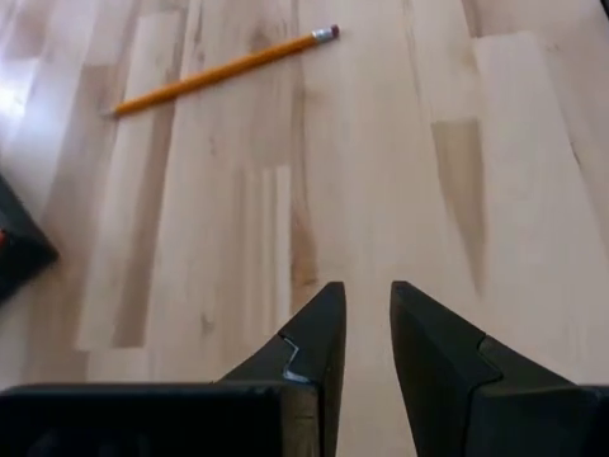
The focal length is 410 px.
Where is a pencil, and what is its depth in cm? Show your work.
Location: (322, 36)
Endpoints: (108, 114), (339, 29)
Size in the image = √((339 − 108)² + (114 − 29)²) = 246 px
Actual size ≈ 19.1 cm
Depth = focal length × actual size ÷ size in the image = 410 × 19.1 ÷ 246 = 31.8 cm
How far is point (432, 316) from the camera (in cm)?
8.2
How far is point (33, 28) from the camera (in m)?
0.37
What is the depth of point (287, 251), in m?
0.26
